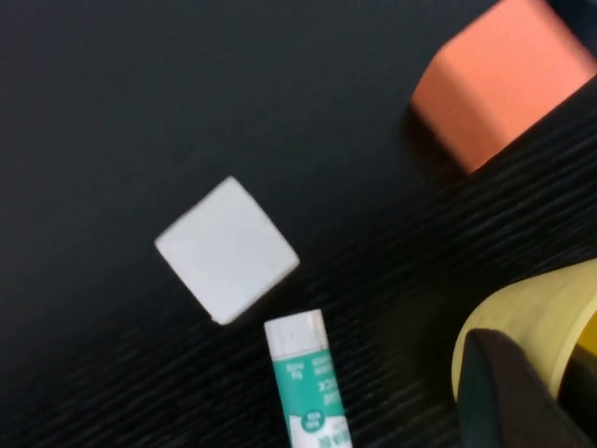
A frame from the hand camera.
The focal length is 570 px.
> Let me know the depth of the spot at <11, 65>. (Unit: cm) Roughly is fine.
25 centimeters, roughly.
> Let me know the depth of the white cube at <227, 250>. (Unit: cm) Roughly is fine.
22 centimeters, roughly.
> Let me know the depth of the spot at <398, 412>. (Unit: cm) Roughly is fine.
22 centimeters, roughly.
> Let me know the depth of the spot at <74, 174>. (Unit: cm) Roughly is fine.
24 centimeters, roughly.
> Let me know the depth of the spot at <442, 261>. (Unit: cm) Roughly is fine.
23 centimeters, roughly.
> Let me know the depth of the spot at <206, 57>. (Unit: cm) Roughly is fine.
25 centimeters, roughly.
